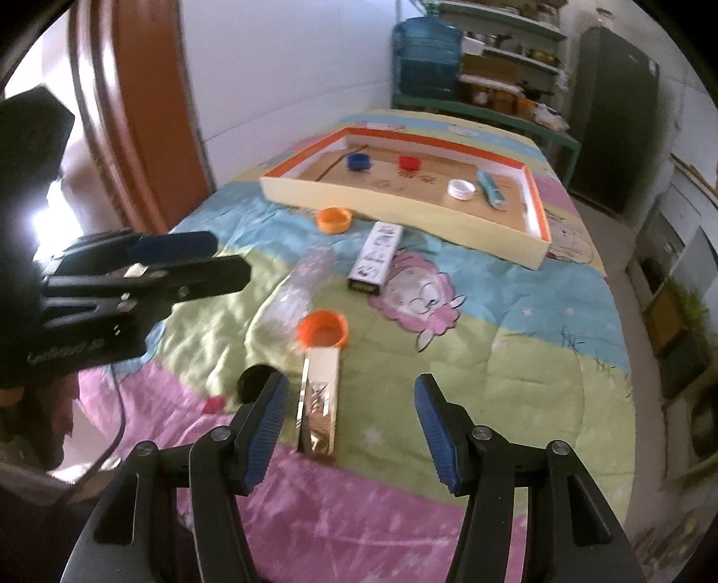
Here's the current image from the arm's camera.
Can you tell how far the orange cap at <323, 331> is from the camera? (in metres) about 0.175 metres
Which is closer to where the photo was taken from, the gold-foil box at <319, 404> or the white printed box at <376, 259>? the gold-foil box
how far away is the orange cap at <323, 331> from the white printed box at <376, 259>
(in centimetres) about 7.1 centimetres
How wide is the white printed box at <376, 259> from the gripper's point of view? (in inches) about 1.0 inches
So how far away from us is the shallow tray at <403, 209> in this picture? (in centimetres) about 23.2 centimetres
